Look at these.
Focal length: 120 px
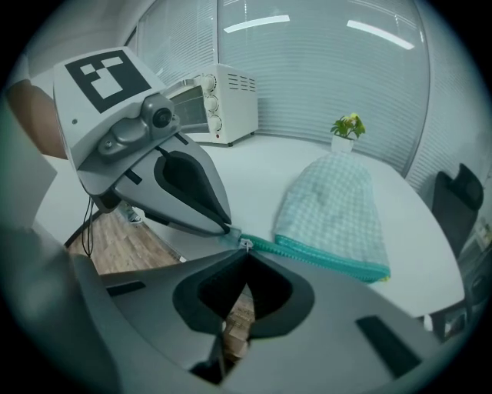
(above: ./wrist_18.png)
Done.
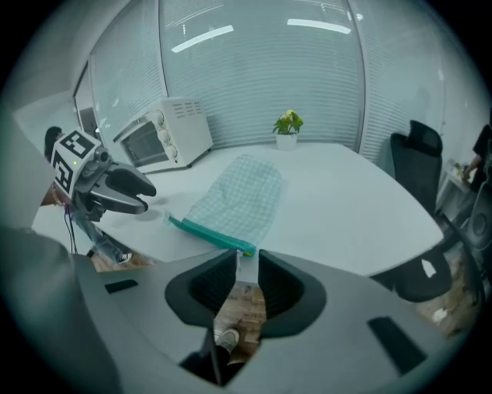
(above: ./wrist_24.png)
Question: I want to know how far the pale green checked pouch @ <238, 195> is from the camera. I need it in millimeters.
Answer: The pale green checked pouch @ <238, 195> has a depth from the camera of 213 mm.

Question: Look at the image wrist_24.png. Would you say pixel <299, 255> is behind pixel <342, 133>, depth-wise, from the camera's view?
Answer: No

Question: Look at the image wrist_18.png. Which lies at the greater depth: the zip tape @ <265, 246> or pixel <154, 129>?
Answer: Checking the zip tape @ <265, 246> against pixel <154, 129>, the farther from the camera turns out to be the zip tape @ <265, 246>.

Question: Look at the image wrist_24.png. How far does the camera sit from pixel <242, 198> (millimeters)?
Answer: The camera sees pixel <242, 198> at a depth of 209 mm.

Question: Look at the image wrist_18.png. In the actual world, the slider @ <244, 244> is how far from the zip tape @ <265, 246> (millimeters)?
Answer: Measured point to point, the slider @ <244, 244> and the zip tape @ <265, 246> are 22 mm apart.

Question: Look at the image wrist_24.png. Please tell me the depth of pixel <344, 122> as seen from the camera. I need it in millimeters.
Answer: Pixel <344, 122> sits 441 mm from the camera.

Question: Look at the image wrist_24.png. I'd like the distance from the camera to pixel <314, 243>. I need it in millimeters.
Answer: The camera is separated from pixel <314, 243> by 129 mm.

